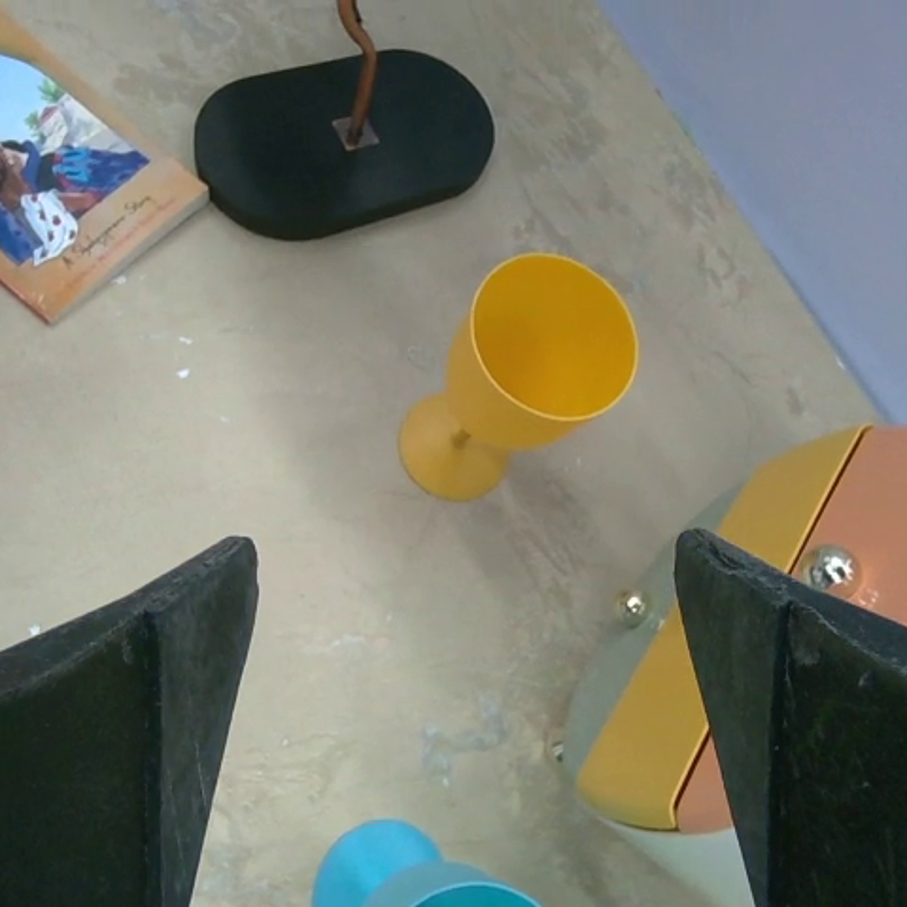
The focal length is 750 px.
Q: Would a 0.15 m advance along the gripper axis leave the fingertips short of the level of the yellow cup at column 541, row 359? Return a boolean.
A: True
Q: Which lateral direction decreases the gripper's distance from the blue cup at column 416, row 870?
A: Left.
Q: Is the blue cup at column 416, row 870 located up or down from the yellow cup at column 541, row 359, as seen in the picture?
A: Down.
Q: Are the fingers to the left of the yellow cup at column 541, row 359? Return a boolean.
A: True
